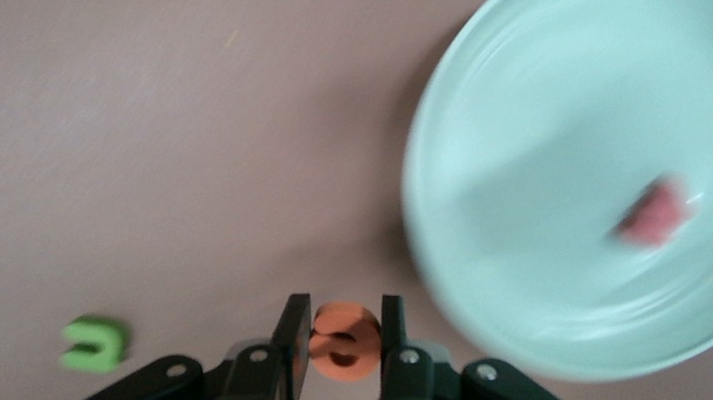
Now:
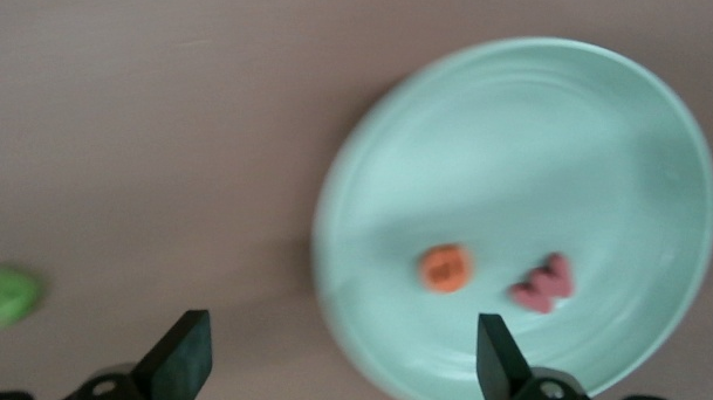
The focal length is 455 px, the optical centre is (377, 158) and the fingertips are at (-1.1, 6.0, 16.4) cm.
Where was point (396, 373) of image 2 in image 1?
[525, 346]
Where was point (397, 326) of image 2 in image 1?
[504, 295]
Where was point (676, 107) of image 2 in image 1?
out of view
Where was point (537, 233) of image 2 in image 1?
[630, 164]
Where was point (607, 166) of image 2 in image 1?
[689, 76]
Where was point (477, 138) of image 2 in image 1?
[542, 76]
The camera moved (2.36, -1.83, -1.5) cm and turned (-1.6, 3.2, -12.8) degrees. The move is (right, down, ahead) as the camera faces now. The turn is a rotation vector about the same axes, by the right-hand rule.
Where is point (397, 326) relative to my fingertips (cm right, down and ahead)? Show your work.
Same point in image 1: (504, 295)
Lens distortion: small
Corrected for the turn = (504, 295) rotated by (1.6, -3.2, 12.8) degrees = (445, 301)
Disparity in x = 445 - 397 = 48 px
Pixels from centre = 445 - 377 = 68 px
Depth = (focal length · move right - pixels from centre · move ahead) / disparity = (455 · 2.36 - 68 · (-1.5)) / 48 = (1073.8 - (-102)) / 48 = 1175.8 / 48 = 24.5 cm
Right of the camera = (x - centre x) · depth / focal length = (397 - 377) · 24.5 / 455 = 1.1 cm
Down from the camera = (y - centre y) · depth / focal length = (326 - 158) · 24.5 / 455 = 9.0 cm
Offset = (right, down, depth) - fingertips = (1.1, 9.0, 24.5) - (-1.1, 6.0, 16.4) = (2.2, 3.0, 8.1) cm
Between the fingers? no
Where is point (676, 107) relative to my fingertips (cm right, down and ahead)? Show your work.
Same point in image 1: out of view, so can't triangulate
Estimated depth ≈ 21.2 cm
Right of the camera ≈ 14.1 cm
Down from the camera ≈ -2.4 cm
Offset = (right, down, depth) - fingertips = (14.1, -2.4, 21.2) - (-1.1, 6.0, 16.4) = (15.2, -8.4, 4.8) cm
Between the fingers? no
